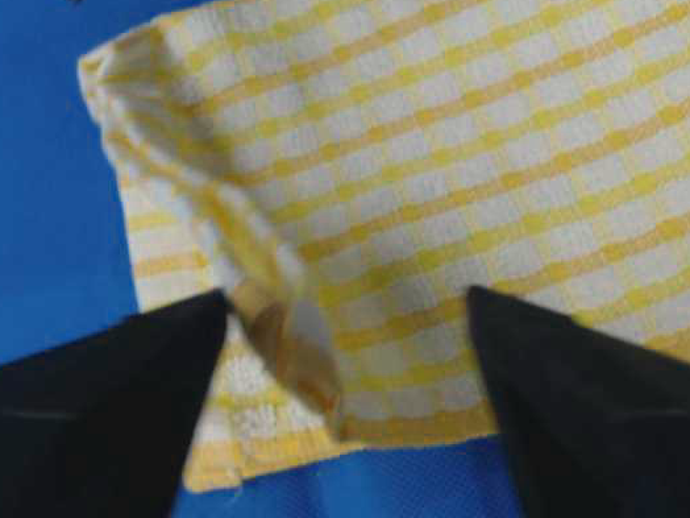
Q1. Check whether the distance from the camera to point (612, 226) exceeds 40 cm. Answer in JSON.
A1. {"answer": false}

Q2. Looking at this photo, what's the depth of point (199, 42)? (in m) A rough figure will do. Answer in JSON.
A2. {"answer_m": 0.24}

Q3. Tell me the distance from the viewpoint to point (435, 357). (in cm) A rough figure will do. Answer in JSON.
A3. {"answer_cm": 20}

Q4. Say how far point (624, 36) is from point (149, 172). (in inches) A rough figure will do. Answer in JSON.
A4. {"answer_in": 5}

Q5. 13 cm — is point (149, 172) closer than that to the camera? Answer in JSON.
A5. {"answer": false}

